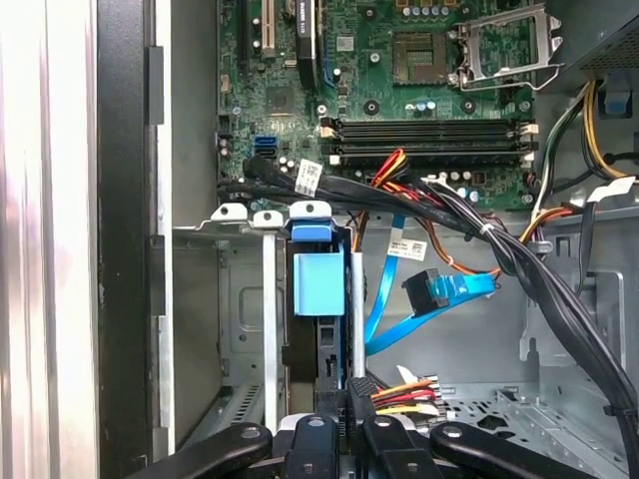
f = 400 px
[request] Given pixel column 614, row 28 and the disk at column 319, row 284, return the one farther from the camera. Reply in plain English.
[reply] Measured from the camera, the farther of pixel column 614, row 28 and the disk at column 319, row 284 is pixel column 614, row 28.
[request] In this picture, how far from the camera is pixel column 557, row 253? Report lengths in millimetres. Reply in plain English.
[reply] The scene depth at pixel column 557, row 253 is 264 millimetres.
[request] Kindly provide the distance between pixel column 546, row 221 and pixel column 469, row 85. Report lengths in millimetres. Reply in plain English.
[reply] In the real scene, pixel column 546, row 221 and pixel column 469, row 85 are separated by 118 millimetres, point to point.
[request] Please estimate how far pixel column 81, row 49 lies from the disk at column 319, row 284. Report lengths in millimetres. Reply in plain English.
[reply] Straight-line distance, pixel column 81, row 49 to the disk at column 319, row 284: 318 millimetres.
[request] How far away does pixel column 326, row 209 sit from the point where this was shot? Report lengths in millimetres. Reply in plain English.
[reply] Looking through the camera, pixel column 326, row 209 is about 165 millimetres away.
